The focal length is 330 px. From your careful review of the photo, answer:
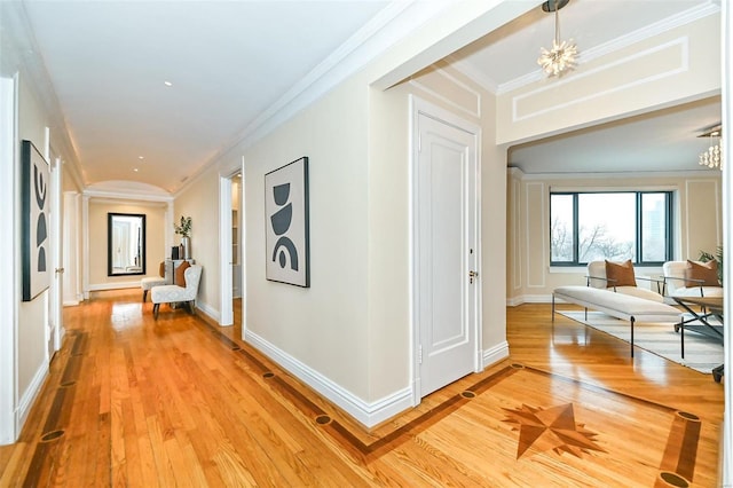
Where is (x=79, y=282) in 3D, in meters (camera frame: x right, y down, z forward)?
(-5.43, 0.73, 6.33)

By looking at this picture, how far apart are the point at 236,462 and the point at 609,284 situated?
5.75 m

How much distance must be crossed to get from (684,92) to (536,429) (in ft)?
7.52

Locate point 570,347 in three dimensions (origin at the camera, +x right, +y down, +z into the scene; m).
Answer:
(2.29, 1.16, 3.75)

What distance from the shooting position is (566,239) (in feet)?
22.1

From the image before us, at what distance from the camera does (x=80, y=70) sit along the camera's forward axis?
254cm

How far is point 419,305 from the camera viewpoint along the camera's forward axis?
2471 millimetres

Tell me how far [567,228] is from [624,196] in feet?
3.99

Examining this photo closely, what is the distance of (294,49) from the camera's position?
2266 millimetres

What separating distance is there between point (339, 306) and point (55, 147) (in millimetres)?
3725

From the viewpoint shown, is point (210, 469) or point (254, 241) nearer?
point (210, 469)

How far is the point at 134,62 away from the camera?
242 centimetres

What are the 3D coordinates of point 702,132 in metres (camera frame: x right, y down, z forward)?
(4.21, -1.40, 4.18)

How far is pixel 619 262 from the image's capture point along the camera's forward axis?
5461mm

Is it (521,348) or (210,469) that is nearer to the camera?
(210,469)

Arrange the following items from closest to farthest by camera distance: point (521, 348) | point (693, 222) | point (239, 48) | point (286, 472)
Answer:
point (286, 472) < point (239, 48) < point (521, 348) < point (693, 222)

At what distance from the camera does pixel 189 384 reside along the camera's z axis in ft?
9.20

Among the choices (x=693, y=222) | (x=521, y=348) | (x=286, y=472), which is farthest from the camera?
(x=693, y=222)

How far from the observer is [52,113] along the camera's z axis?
3090 millimetres

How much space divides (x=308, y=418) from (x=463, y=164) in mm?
2313

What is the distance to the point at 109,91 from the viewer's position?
2887mm

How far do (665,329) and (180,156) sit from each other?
281 inches
